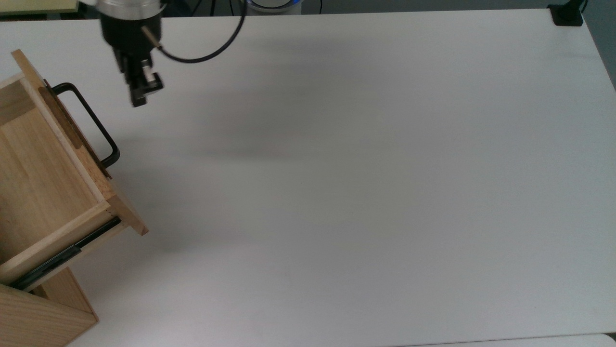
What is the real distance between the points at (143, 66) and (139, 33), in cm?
5.4
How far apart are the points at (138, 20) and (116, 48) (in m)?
0.046
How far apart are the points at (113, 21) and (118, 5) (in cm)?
3.4
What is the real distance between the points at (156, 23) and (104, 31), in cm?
6.5
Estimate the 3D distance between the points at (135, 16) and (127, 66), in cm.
9.7
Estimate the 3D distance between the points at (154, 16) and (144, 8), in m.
0.037
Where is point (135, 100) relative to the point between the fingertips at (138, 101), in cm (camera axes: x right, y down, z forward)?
0.1, 0.2, -1.5
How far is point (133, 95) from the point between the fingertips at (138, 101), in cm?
2.6
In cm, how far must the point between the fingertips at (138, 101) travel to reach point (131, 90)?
3.4
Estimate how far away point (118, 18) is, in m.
0.515
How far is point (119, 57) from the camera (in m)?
0.598
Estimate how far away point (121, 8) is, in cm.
48.7
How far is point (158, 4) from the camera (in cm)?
50.9
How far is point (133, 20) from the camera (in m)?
0.527
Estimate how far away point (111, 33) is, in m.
0.524
